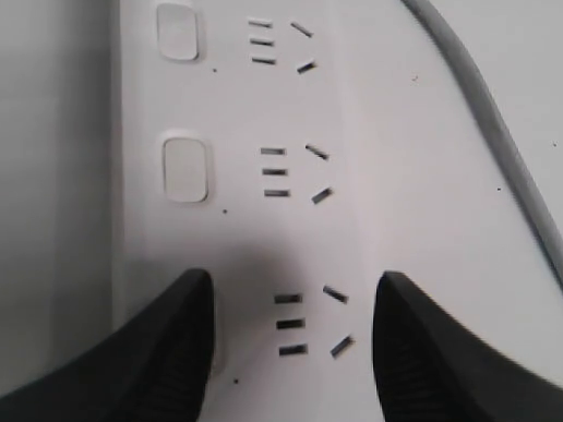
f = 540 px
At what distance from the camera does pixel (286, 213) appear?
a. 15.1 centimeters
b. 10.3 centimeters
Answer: a.
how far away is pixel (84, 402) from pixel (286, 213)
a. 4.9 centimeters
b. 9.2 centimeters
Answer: b.
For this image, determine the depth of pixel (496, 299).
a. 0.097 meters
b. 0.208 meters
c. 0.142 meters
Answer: b.
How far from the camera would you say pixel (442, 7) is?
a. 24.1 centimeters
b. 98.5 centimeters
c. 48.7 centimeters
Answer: a.
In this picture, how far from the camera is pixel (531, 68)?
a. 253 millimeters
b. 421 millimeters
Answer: a.
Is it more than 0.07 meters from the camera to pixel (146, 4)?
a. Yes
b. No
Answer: a.
